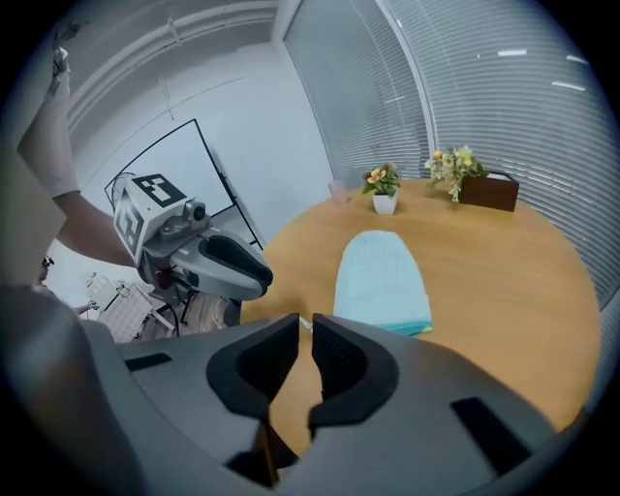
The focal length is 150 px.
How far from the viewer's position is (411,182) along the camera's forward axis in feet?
2.06

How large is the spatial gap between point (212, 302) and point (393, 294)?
78.21 inches

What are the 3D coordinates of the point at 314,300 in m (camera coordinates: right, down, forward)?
(0.012, 0.108, 0.273)

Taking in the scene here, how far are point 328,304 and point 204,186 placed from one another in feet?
5.18

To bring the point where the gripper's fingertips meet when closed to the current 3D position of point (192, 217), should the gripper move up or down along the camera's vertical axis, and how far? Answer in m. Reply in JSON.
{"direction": "up", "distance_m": 0.085}

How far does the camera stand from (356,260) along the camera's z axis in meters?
0.26

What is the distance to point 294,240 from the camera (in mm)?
510

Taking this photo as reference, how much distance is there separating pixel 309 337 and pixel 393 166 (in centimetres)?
49.5

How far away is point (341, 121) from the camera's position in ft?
3.43

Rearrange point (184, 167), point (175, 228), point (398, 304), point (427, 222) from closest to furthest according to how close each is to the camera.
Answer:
point (175, 228), point (398, 304), point (427, 222), point (184, 167)

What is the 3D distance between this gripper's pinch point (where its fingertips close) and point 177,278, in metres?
0.15

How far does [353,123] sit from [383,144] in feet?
1.12

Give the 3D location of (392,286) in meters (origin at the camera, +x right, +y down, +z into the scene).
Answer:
(0.134, 0.066, 0.210)

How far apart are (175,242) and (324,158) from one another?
1.85 m

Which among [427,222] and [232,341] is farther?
[427,222]

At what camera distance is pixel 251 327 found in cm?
8.2

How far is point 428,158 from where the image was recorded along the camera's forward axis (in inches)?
24.14

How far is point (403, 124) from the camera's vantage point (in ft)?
2.06

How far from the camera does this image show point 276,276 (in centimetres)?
37.5

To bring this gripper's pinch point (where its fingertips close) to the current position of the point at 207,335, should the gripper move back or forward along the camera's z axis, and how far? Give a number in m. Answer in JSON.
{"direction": "back", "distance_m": 0.045}

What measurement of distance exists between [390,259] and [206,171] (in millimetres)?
1635

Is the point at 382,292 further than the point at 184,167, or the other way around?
the point at 184,167

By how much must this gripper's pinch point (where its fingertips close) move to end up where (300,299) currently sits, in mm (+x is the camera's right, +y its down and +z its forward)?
(-8, 59, 180)

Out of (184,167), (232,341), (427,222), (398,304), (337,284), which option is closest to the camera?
(232,341)

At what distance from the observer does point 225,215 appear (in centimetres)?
160.5

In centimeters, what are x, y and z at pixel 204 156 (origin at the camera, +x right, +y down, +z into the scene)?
(-98.7, -84.5, 110.2)

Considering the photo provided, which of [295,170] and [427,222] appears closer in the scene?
[427,222]
